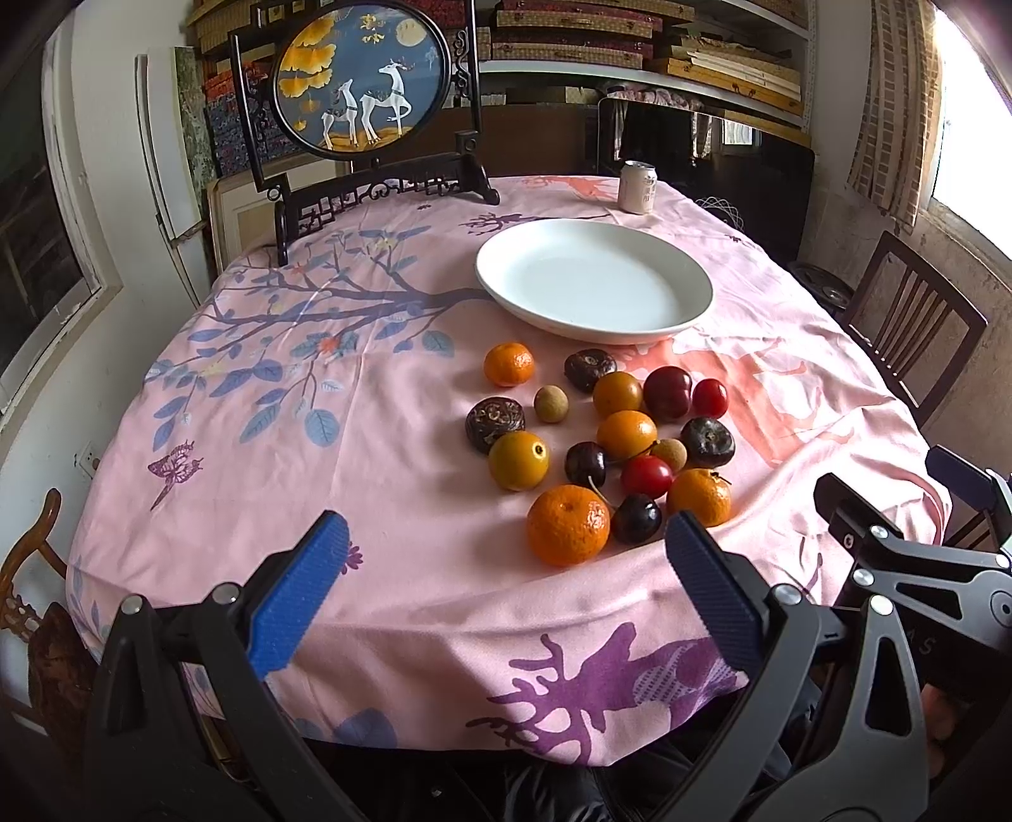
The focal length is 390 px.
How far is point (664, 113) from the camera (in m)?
0.969
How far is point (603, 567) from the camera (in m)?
0.175
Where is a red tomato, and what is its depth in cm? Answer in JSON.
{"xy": [646, 477], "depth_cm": 22.3}
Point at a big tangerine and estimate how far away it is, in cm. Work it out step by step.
Position in the image: (567, 523)
Edges: (525, 526), (610, 526)
Span in the image = 610 - 525 = 85 px
Real span ≈ 4.5 cm
Distance = focal length * real span / span in the image = 390 * 4.5 / 85 = 20.6 cm
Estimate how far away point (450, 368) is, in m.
0.321
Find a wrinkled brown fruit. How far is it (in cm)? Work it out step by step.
Position in the image: (495, 422)
Edges: (467, 439), (518, 404)
Span in the image = sqrt((518 - 467)^2 + (439 - 404)^2) = 62 px
Real span ≈ 4.2 cm
Distance = focal length * real span / span in the image = 390 * 4.2 / 62 = 26.4 cm
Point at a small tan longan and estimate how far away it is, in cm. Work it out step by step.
Position in the image: (550, 403)
Edges: (551, 385), (551, 423)
Span in the image = 423 - 385 = 38 px
Real span ≈ 2.7 cm
Distance = focal length * real span / span in the image = 390 * 2.7 / 38 = 27.7 cm
